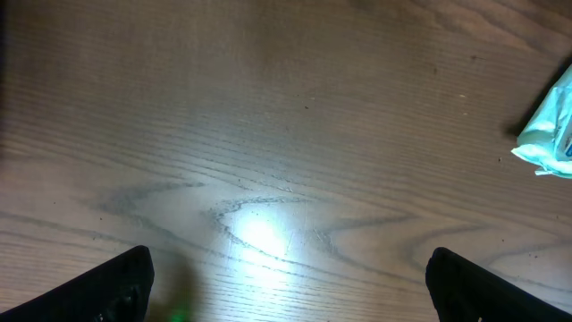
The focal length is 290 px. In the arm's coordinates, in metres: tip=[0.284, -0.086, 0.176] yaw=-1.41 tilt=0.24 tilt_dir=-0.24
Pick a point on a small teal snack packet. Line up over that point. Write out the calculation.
Small teal snack packet: pixel (545, 138)
Where the gripper would land: (269, 152)
Error right in the image: about 0.251 m
Error up in the image: about 0.017 m
Image right, in the arm's axes = (cos(yaw), sin(yaw)) = (cos(-1.41), sin(-1.41)) = (0.160, -0.987)
Image up, in the arm's axes = (-sin(yaw), cos(yaw)) = (0.987, 0.160)
Move = error right * image right + error up * image up = 0.251 * (0.160, -0.987) + 0.017 * (0.987, 0.160) = (0.057, -0.245) m
Target = tip + move = (0.284, -0.086) + (0.057, -0.245) = (0.341, -0.331) m
Distance to move = sqrt(0.057^2 + (-0.245)^2) = 0.252 m
Already lined up (within 0.02 m)? 0.252 >= 0.02, so no
